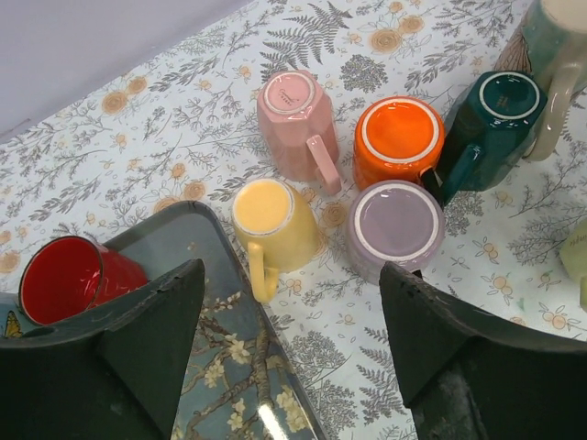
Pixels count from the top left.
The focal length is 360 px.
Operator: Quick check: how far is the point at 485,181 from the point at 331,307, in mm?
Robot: 205 millimeters
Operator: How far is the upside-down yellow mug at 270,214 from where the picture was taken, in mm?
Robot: 308 millimeters
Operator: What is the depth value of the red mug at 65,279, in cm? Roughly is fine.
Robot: 39 centimeters
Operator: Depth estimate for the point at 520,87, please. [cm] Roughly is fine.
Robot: 30 centimeters
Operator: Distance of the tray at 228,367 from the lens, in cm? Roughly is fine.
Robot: 37 centimeters
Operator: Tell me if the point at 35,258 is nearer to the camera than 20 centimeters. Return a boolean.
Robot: false
